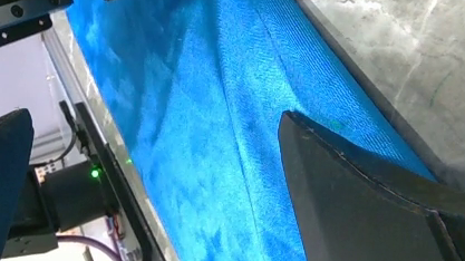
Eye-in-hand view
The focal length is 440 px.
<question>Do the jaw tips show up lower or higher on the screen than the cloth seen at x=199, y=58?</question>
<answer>lower</answer>
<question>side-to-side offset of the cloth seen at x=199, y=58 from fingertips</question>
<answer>right by 0.7 in</answer>
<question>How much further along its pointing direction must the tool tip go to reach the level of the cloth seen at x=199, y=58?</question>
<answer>approximately 2.0 in</answer>
